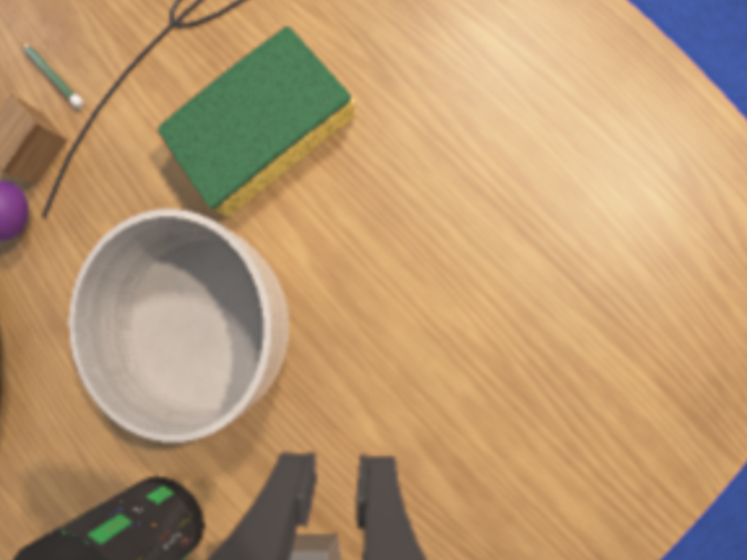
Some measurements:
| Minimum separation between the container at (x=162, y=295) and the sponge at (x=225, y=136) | 0.008 m |
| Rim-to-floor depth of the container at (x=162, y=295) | 0.053 m |
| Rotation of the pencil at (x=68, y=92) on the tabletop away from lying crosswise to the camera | 40° |
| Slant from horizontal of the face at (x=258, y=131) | 0° |
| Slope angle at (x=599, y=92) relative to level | 0° |
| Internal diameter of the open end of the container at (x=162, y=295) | 0.104 m |
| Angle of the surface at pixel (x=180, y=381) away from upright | 90° |
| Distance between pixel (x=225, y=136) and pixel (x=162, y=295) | 0.099 m |
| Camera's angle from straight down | 6° |
